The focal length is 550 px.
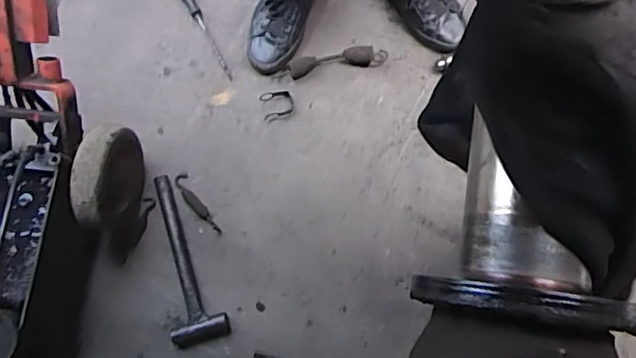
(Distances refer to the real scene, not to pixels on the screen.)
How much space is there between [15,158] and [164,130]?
242mm

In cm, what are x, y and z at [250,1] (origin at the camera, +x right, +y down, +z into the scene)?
(-12.3, -32.6, 100.9)

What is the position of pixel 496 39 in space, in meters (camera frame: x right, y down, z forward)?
(0.110, -0.086, 0.338)

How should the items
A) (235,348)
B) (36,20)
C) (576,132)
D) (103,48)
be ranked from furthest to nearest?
(103,48), (235,348), (36,20), (576,132)

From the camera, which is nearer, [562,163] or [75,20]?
[562,163]

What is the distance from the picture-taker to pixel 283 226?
948 mm

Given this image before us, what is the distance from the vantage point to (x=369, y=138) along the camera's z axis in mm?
976

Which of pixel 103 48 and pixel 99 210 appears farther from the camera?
pixel 103 48

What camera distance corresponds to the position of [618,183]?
33.3 cm

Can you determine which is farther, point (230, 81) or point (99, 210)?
point (230, 81)

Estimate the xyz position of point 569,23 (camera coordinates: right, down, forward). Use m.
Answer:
(0.147, -0.091, 0.322)

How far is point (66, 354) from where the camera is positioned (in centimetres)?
90.0

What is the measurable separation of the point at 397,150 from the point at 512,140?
620 mm

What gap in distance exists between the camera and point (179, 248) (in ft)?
3.06

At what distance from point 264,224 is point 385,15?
444 millimetres

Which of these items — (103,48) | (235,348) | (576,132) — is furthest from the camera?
(103,48)

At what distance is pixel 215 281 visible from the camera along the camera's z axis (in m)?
0.93

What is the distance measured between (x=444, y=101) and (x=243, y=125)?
0.53 meters

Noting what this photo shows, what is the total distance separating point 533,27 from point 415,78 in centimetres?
67.8

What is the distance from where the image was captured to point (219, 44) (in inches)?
39.48

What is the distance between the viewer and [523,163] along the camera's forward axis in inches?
13.80

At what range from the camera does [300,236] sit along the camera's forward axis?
0.95 metres

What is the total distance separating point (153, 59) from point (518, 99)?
2.639 ft
